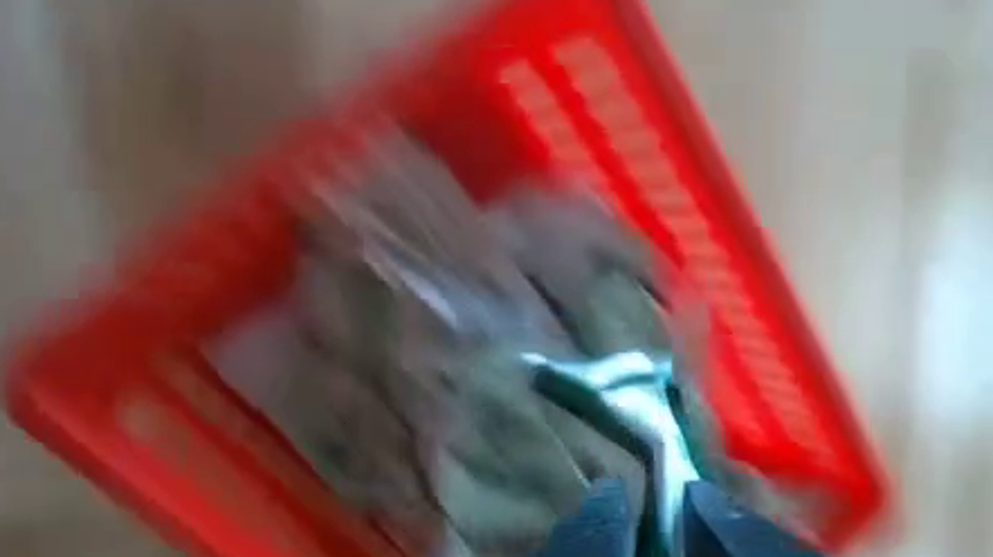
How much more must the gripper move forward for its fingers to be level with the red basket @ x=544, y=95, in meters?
0.087 meters

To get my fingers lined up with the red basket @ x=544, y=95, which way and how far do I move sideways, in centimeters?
left by 2.2 centimeters

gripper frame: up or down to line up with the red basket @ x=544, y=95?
up

